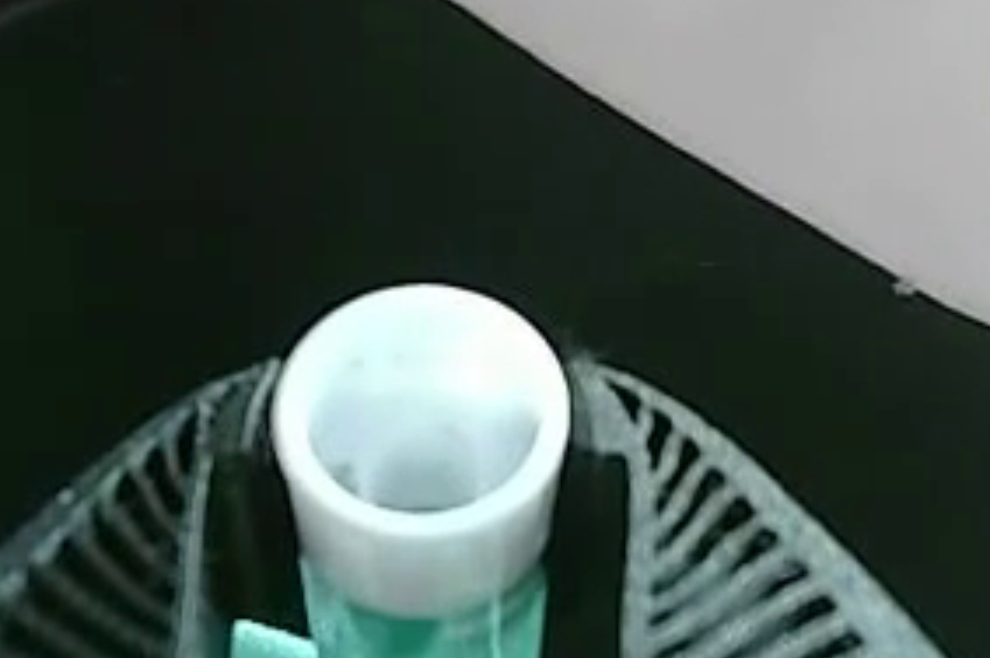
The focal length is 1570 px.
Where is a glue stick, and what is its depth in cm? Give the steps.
Pixel: (418, 400)
Edge pixels: (306, 586), (543, 586)
Span in the image = 543 - 306 = 237 px
Physical span ~ 1.9 cm
Distance = focal length * physical span / span in the image = 1570 * 1.9 / 237 = 12.6 cm
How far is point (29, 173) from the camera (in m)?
0.596
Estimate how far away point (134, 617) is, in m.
0.101
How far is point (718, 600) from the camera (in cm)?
10.3
